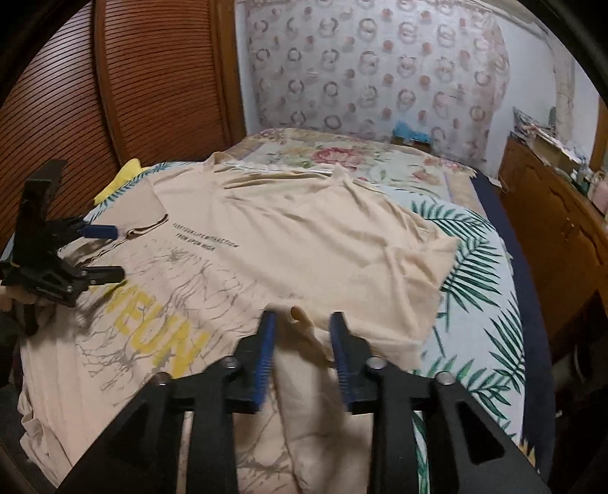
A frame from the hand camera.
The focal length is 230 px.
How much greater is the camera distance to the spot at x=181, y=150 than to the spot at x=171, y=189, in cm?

Roughly 60.8 centimeters.

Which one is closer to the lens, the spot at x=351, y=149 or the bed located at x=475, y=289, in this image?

Looks like the bed located at x=475, y=289.

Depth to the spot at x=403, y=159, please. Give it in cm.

107.3 centimeters from the camera.

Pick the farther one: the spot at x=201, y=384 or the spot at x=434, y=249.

The spot at x=434, y=249 is farther.

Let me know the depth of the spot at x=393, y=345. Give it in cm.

Looks like 14.7 centimeters.

